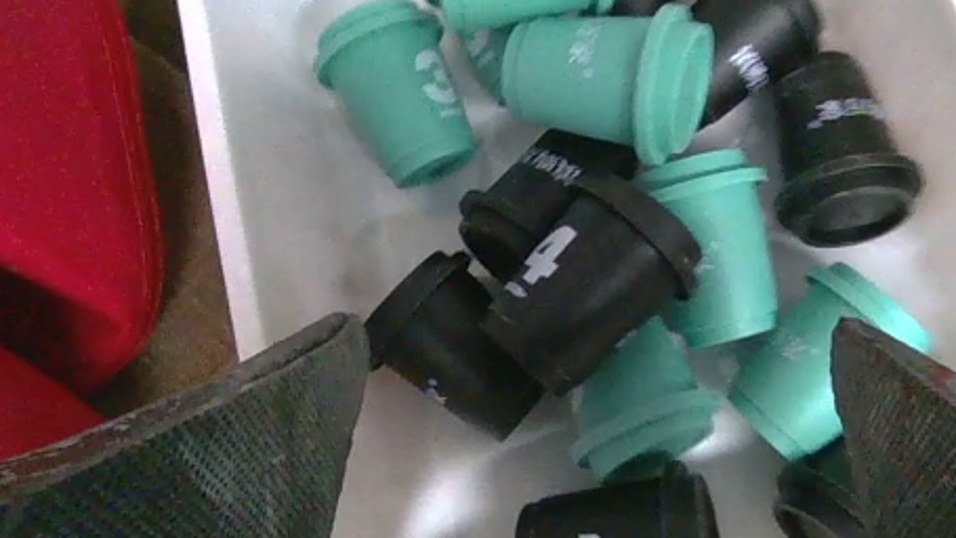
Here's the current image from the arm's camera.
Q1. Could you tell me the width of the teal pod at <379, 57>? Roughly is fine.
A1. 1 inch, roughly.

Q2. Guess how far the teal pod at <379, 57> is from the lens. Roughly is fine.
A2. 8 inches or so.

